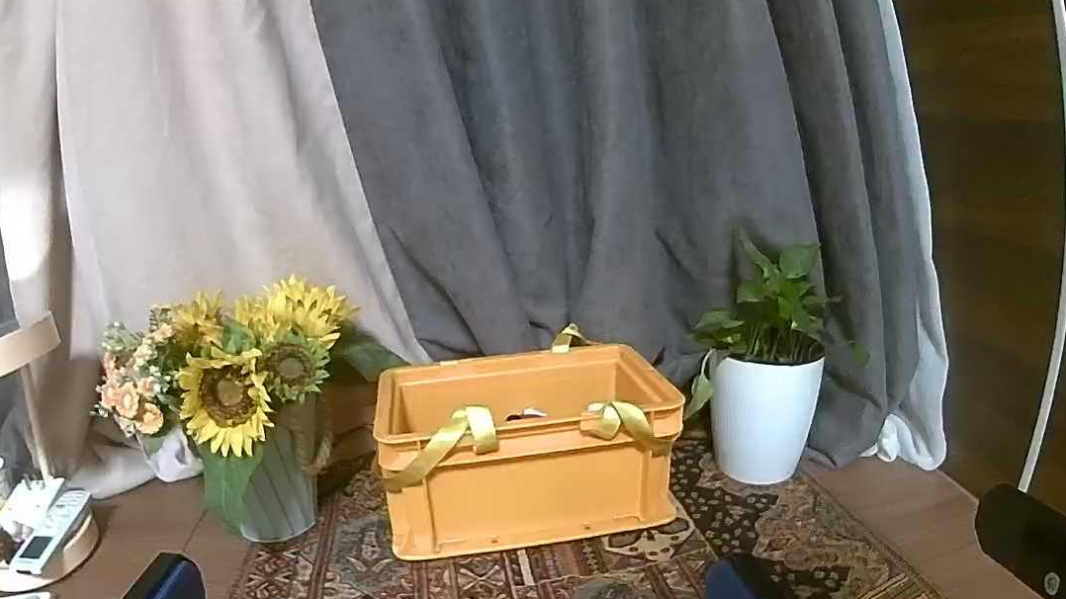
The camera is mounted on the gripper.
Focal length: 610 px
Operator: In a selfie-style mirrored version of this photo, is the round tray at <54, 567> on the right side?
Robot: yes
Operator: To switch this shot from landscape to portrait, suppose you rotate it a quarter turn to the right, clockwise. Would the grey vase then sit above or below the white potted plant?
Robot: above
Operator: For the grey vase to have a larger x coordinate than the white potted plant, which way must the x-axis increase across the image: right or left?
Robot: left
